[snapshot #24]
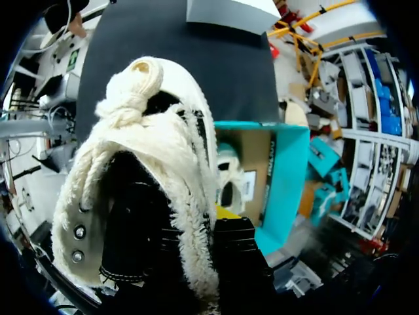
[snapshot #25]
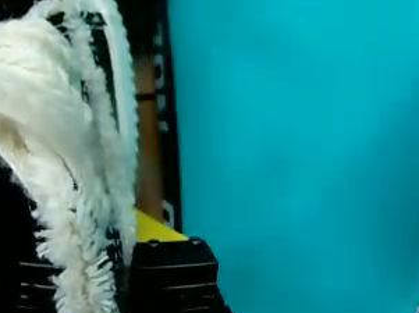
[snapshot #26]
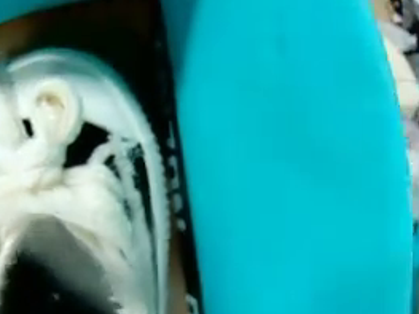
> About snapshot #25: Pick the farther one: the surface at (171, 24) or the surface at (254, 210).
The surface at (171, 24)
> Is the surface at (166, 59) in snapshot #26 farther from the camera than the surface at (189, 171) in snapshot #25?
Yes
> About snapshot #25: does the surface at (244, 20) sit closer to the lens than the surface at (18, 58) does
No
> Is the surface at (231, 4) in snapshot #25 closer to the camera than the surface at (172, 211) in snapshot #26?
Yes
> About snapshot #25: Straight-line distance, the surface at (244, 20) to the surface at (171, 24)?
Approximately 5.7 centimeters
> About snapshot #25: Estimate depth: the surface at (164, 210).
Approximately 17.2 centimeters
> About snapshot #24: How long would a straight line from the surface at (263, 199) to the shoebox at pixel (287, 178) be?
Approximately 14.0 centimeters
